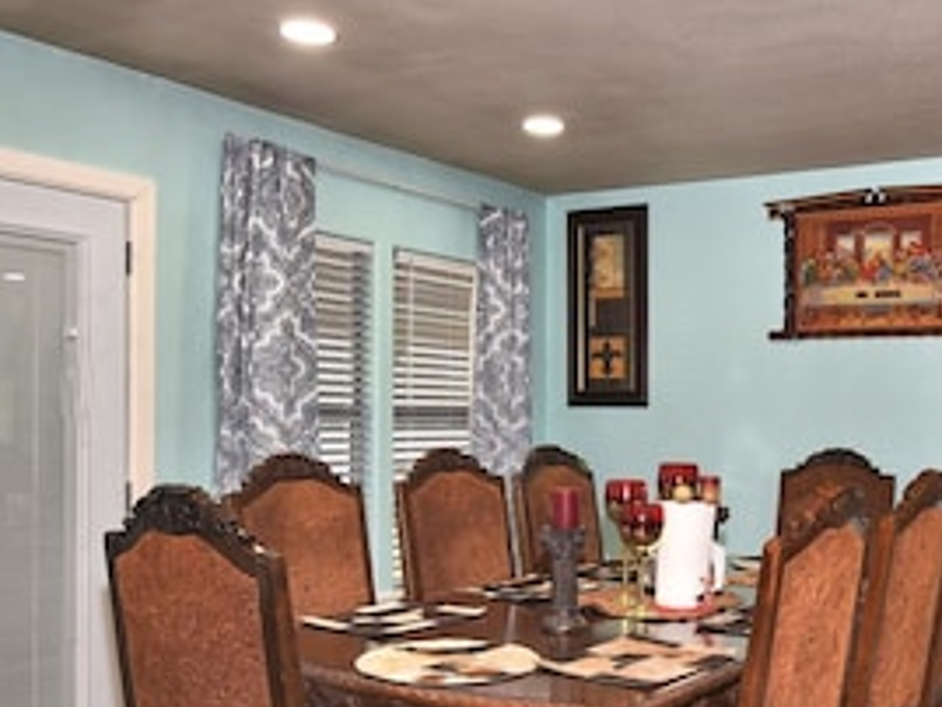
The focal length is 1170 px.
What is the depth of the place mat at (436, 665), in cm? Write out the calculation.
Edges: (353, 662), (542, 662)
Actual size: about 38.7 cm
Size in the image = 542 - 353 = 189 px
Distance from the camera = focal length * actual size / size in the image = 1170 * 38.7 / 189 = 239.6 cm
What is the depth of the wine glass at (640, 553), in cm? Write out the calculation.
Edges: (644, 498), (632, 605)
Actual size: about 26.6 cm
Size in the image = sqrt((644 - 632)^2 + (605 - 498)^2) = 108 px
Distance from the camera = focal length * actual size / size in the image = 1170 * 26.6 / 108 = 288.2 cm
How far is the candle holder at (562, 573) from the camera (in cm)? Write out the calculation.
Edges: (562, 527), (564, 634)
Actual size: about 25.9 cm
Size in the image = sqrt((564 - 562)^2 + (634 - 527)^2) = 107 px
Distance from the camera = focal length * actual size / size in the image = 1170 * 25.9 / 107 = 283.2 cm
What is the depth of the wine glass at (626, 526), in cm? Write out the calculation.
Edges: (628, 478), (628, 603)
Actual size: about 31.6 cm
Size in the image = 603 - 478 = 125 px
Distance from the camera = focal length * actual size / size in the image = 1170 * 31.6 / 125 = 295.8 cm
